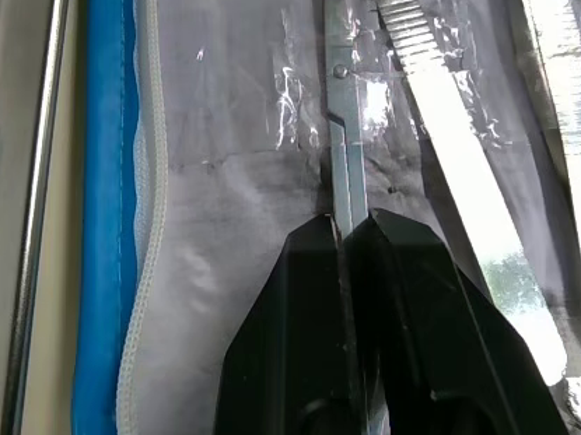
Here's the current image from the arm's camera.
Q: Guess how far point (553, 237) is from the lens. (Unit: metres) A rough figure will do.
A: Somewhere near 0.11m.
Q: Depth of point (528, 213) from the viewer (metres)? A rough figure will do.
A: The depth is 0.11m.
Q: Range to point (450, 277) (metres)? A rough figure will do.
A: Point (450, 277) sits about 0.07m away.
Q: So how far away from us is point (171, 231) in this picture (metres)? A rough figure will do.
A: Maybe 0.11m.
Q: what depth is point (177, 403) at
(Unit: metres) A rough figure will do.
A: Its depth is about 0.10m.
